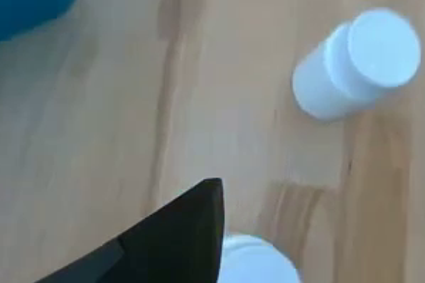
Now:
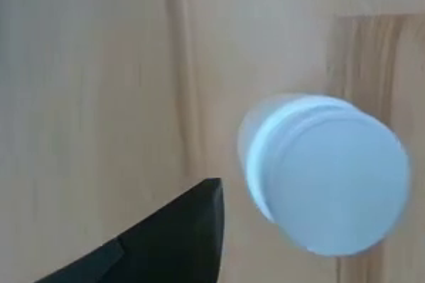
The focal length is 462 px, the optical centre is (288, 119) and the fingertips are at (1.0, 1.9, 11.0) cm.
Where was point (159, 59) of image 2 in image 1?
[138, 185]
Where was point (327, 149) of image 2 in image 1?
[249, 270]
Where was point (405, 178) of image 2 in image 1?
out of view
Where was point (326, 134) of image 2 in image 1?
[251, 261]
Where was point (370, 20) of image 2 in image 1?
[296, 188]
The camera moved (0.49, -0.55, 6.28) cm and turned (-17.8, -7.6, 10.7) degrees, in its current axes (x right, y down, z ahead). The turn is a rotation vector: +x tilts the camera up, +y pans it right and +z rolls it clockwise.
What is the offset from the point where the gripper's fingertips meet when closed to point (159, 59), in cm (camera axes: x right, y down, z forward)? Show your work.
Match in image 1: (138, 185)
Lens distortion: small
With the camera's turn undone = (138, 185) rotated by (17.8, 7.6, -10.7) degrees = (205, 61)
Disparity in x = 205 - 159 = 46 px
Pixels from centre = 205 - 288 = -83 px
Depth = (focal length · move right - pixels from centre · move ahead) / disparity = (462 · 0.49 - (-83) · 6.28) / 46 = (226.38 - (-521.24)) / 46 = 747.62 / 46 = 16.3 cm
Right of the camera = (x - centre x) · depth / focal length = (159 - 288) · 16.3 / 462 = -4.6 cm
Down from the camera = (y - centre y) · depth / focal length = (59 - 119) · 16.3 / 462 = -2.1 cm
Offset = (right, down, depth) - fingertips = (-4.6, -2.1, 16.3) - (1.0, 1.9, 11.0) = (-5.6, -4.0, 5.3) cm
Between the fingers? no
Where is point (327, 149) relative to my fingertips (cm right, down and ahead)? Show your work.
Match in image 1: (249, 270)
Lens distortion: small
With the camera's turn undone = (249, 270) rotated by (17.8, 7.6, -10.7) degrees = (325, 121)
Disparity in y = 121 - 149 = -28 px
Pixels from centre = 121 - 119 = 2 px
Depth = (focal length · move down - pixels from centre · move ahead) / disparity = (462 · (-0.55) - 2 · 6.28) / (-28) = (-254.1 - 12.56) / (-28) = -266.66 / (-28) = 9.5 cm
Right of the camera = (x - centre x) · depth / focal length = (327 - 288) · 9.5 / 462 = 0.8 cm
Down from the camera = (y - centre y) · depth / focal length = (149 - 119) · 9.5 / 462 = 0.6 cm
Offset = (right, down, depth) - fingertips = (0.8, 0.6, 9.5) - (1.0, 1.9, 11.0) = (-0.2, -1.3, -1.5) cm
Between the fingers? maybe
